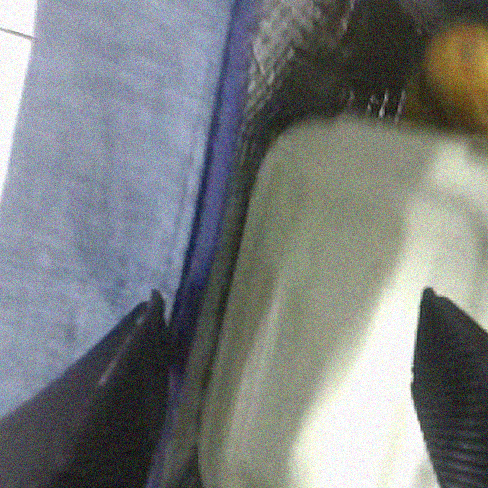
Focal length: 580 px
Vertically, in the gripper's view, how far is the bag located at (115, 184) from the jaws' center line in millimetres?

Up: 24 mm.

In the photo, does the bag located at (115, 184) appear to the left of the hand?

Yes.

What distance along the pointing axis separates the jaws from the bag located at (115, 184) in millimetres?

Approx. 24 mm.

